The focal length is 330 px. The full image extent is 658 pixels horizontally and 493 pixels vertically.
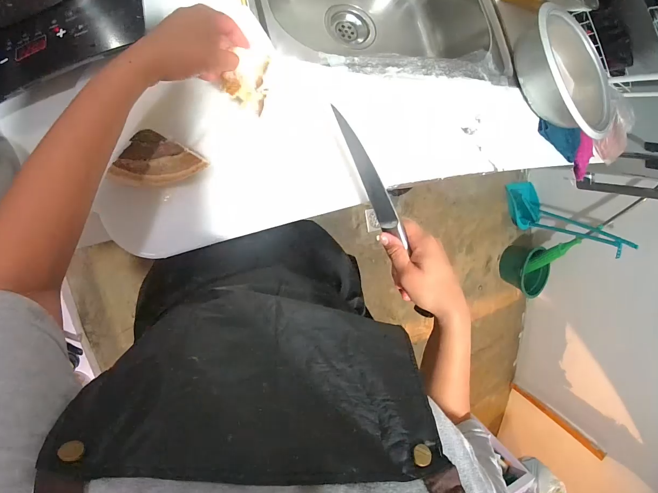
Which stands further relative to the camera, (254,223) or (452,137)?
(452,137)

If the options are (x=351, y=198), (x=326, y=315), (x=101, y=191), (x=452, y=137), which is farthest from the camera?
(x=452, y=137)

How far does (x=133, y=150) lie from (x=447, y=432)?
0.356 meters

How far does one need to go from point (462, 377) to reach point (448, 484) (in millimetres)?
190

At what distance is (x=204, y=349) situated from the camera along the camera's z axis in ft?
0.643

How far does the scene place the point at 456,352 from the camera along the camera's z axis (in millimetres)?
330

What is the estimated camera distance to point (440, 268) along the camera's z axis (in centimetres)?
33.9

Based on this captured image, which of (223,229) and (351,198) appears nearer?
(223,229)

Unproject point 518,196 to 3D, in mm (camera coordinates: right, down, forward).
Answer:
(1014, -260, 1523)

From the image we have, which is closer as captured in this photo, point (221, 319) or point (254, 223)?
point (221, 319)

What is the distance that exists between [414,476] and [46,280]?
0.931 ft

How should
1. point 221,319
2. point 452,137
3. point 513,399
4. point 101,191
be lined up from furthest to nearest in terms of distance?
point 513,399
point 452,137
point 101,191
point 221,319

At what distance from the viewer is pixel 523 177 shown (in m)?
1.511

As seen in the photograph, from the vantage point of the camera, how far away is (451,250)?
162.8cm

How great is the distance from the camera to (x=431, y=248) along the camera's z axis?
1.130 feet

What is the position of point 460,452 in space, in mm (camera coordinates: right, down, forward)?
(102, 143, 191)

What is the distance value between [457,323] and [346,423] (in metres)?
0.200

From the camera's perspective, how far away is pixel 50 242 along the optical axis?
0.165 metres

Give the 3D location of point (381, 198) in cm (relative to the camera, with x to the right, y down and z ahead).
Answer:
(5.8, -5.2, 35.6)

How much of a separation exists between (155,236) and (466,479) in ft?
1.240

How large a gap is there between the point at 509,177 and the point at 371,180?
1498 millimetres

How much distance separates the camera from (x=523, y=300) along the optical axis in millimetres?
1716

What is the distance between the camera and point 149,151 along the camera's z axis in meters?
0.270
